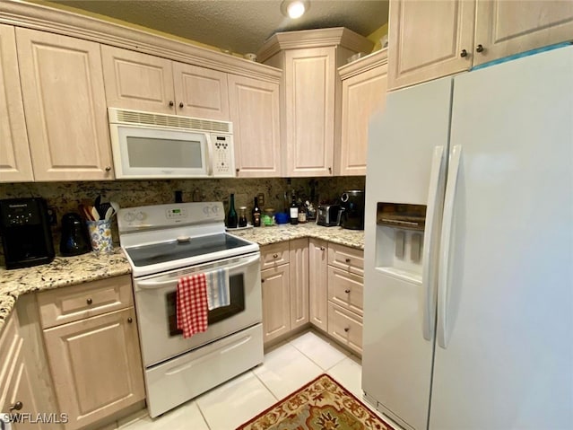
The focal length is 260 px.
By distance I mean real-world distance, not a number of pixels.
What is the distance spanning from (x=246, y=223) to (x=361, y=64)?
1.55 metres

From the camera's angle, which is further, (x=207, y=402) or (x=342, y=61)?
(x=342, y=61)

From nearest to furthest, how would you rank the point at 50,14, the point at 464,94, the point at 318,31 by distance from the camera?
1. the point at 464,94
2. the point at 50,14
3. the point at 318,31

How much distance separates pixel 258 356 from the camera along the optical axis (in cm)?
186

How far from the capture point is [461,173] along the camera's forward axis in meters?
1.02

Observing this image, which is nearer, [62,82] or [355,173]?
[62,82]

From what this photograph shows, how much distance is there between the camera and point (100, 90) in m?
1.48

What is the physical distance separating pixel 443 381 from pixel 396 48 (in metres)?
1.69

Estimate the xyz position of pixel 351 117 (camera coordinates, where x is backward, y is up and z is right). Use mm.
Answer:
(-2097, 791, 528)

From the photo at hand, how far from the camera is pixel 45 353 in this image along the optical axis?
1220 millimetres

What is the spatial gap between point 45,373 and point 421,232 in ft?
6.27

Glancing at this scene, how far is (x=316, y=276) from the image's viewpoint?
2100 millimetres

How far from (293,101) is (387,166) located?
122 cm

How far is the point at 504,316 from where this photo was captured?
98 centimetres

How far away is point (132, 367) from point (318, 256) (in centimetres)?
138

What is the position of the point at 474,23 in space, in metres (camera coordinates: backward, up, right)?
(-1.14, 0.84, 0.83)

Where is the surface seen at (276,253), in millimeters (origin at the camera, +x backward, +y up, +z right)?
(-1949, -290, -76)

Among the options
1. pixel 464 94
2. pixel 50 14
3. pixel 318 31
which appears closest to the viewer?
pixel 464 94

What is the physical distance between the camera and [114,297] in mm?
1347

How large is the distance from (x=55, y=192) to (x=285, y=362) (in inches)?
77.3

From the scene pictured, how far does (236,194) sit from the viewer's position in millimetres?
2380

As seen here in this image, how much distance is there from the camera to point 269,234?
6.75 feet

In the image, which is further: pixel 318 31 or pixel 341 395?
pixel 318 31
